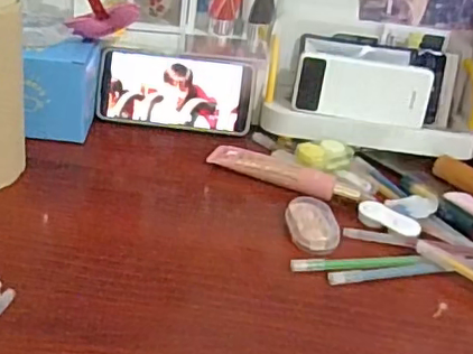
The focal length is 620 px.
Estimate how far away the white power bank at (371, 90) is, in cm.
69.8
